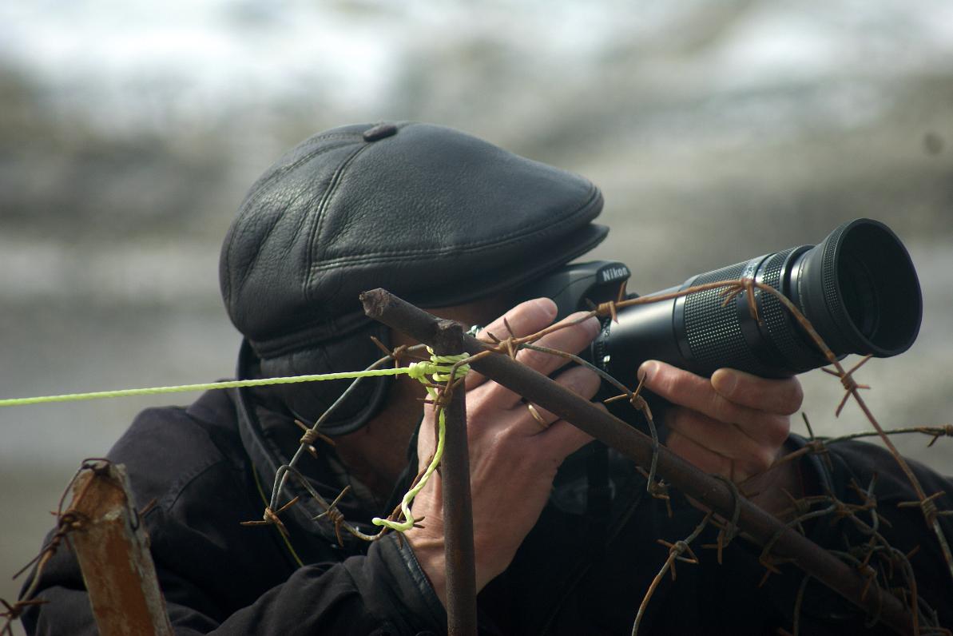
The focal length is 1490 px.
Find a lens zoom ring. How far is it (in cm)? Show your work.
Position in the image: (778, 311)
Opposite edges: (769, 259), (789, 363)
Size in pixels = √((789 - 769)² + (363 - 259)²) = 106 px
Physical size ≈ 6.9 cm
Distance = focal length × physical size / size in pixels = 1490 × 6.9 / 106 = 97.0 cm
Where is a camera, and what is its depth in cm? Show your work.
Position in the image: (767, 344)
Opposite edges: (527, 296), (919, 292)
Size in pixels = √((919 - 527)² + (296 - 292)²) = 392 px
Physical size ≈ 25.7 cm
Distance = focal length × physical size / size in pixels = 1490 × 25.7 / 392 = 97.7 cm
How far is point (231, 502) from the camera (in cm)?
127.6
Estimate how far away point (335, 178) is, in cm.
127.4
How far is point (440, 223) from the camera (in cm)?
121.2
